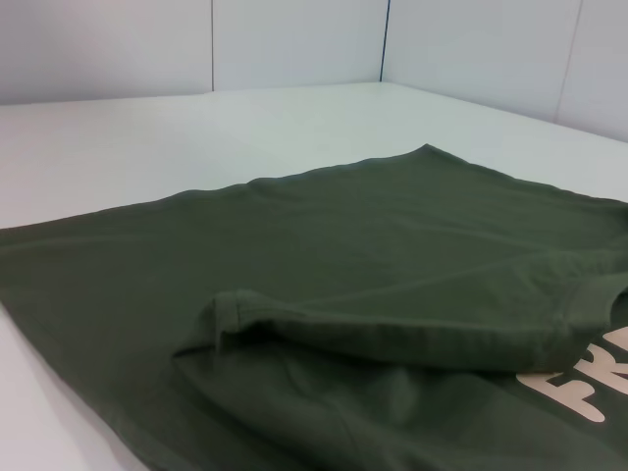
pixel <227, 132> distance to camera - 0.76 meters
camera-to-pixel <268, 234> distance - 0.47 meters
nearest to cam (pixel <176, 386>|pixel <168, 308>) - Pixel <176, 386>
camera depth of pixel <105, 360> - 0.31 meters
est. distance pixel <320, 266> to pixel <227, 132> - 0.39 meters
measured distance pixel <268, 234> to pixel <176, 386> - 0.20 meters
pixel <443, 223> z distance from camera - 0.51 meters
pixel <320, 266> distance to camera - 0.42 meters
